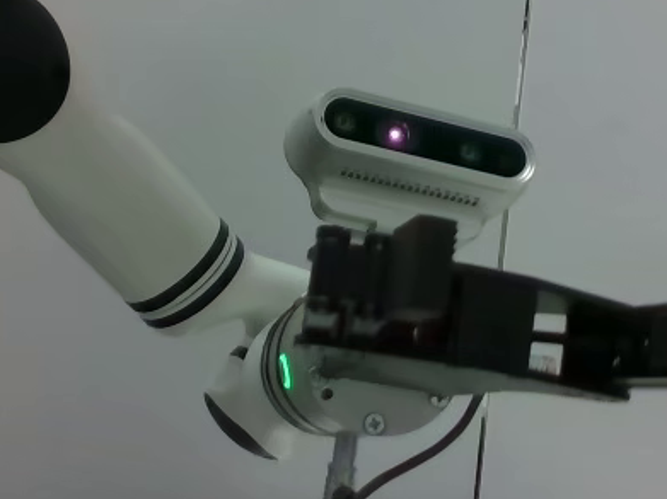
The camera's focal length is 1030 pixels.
Input: Would point [179, 28] be more than 100 cm from the camera in this shot?
Output: no
Input: Can you tell how far point [502, 469] is from the camera (cm)? Leave out the unit.
Output: 81.8
Input: Is point [231, 254] less than 30 cm from the camera?
Output: no
Input: I need to know which of point [348, 131] and point [236, 167] is farther from the camera.
Output: point [236, 167]
Input: is point [655, 0] further away than 60 cm from cam
Output: yes
